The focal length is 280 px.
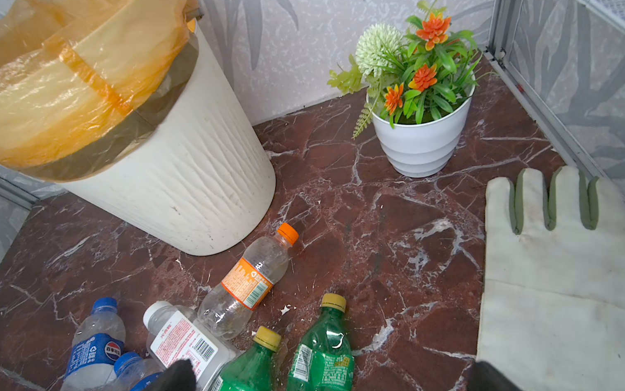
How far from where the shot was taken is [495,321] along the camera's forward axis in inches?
11.02

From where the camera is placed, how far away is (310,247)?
16.30 inches

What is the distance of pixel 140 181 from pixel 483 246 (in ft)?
1.33

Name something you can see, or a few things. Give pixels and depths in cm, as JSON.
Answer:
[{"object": "white work glove", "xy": [558, 291], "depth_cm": 27.1}]

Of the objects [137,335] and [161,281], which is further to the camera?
[161,281]

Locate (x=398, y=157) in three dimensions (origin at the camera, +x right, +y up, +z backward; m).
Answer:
(0.120, 0.047, -0.383)

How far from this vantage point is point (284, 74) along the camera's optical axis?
0.60 m

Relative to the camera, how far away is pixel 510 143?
0.40m

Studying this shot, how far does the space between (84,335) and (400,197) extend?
0.49 meters

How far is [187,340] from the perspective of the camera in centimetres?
34.4

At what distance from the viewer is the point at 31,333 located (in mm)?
509

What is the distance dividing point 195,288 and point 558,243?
19.20 inches

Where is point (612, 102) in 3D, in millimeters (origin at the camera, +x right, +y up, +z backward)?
(386, 112, -347)

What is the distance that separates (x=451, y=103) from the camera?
31.7 cm

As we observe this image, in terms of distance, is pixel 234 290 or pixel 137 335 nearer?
pixel 234 290

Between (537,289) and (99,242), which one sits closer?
(537,289)

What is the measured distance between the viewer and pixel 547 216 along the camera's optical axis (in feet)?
1.02

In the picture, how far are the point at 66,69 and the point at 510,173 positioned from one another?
0.49 meters
